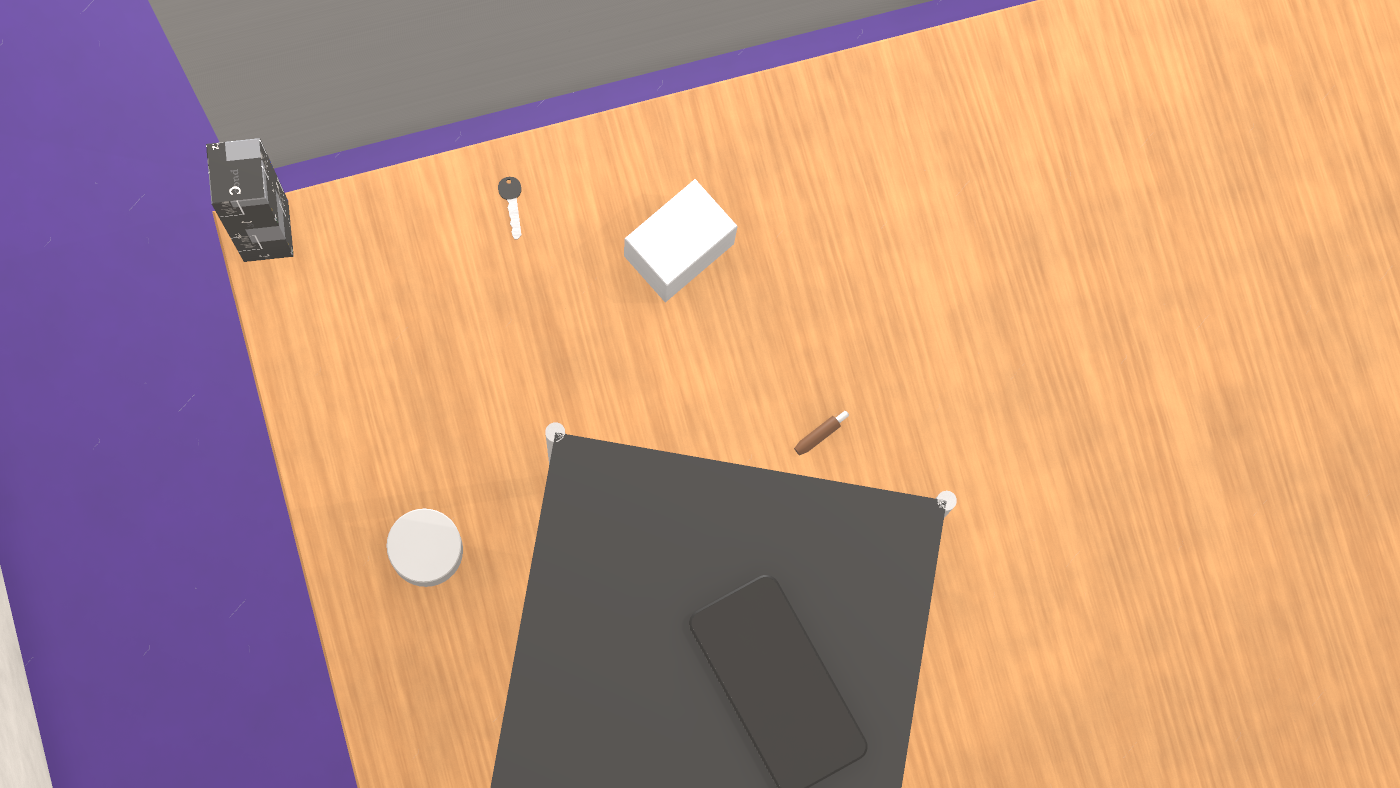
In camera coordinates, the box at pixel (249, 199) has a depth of 2.11 meters.
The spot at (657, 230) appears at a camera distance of 2.25 meters.
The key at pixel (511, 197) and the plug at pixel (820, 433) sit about 0.31 meters from each other.
